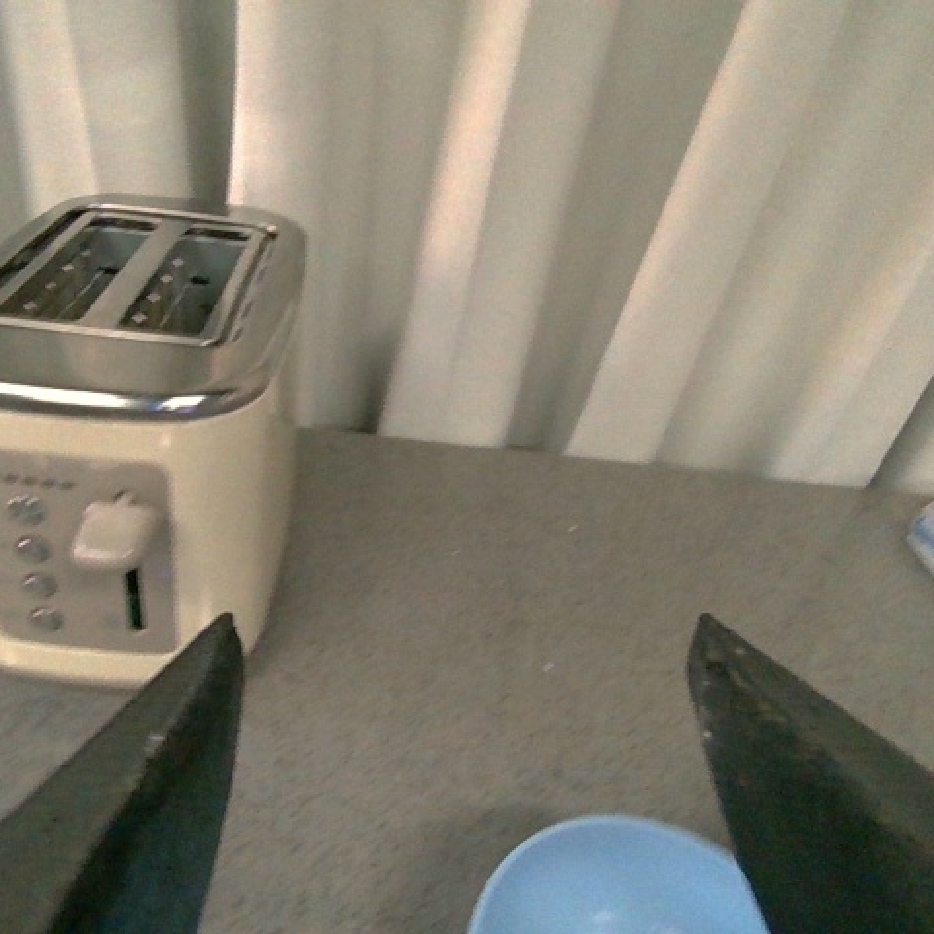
I need the distance between the fingertips and the blue bowl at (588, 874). Report lengths in metres. Reply in plain English.
0.247 m in a straight line.
